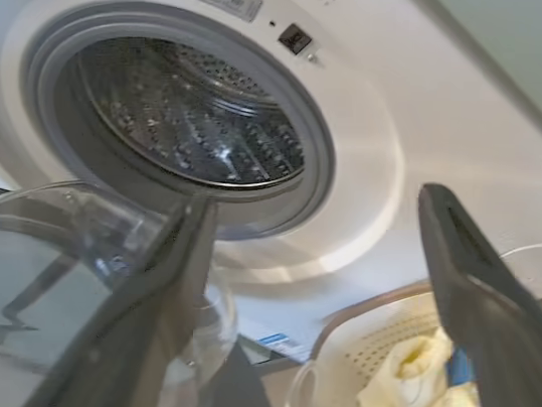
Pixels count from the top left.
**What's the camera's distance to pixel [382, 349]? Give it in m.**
About 0.685 metres

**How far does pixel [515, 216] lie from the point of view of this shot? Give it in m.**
About 0.469 metres

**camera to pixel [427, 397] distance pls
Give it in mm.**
About 513 millimetres

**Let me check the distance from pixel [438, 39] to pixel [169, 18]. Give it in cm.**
About 21.4 centimetres

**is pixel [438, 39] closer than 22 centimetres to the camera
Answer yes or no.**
No

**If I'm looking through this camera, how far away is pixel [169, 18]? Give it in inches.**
About 15.4 inches

